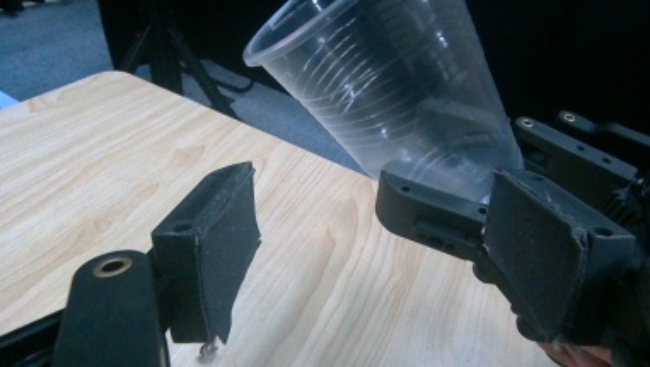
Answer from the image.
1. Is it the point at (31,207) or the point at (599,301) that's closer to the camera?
point at (599,301)
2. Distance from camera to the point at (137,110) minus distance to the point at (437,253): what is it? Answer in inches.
3.3
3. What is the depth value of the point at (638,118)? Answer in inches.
31.4
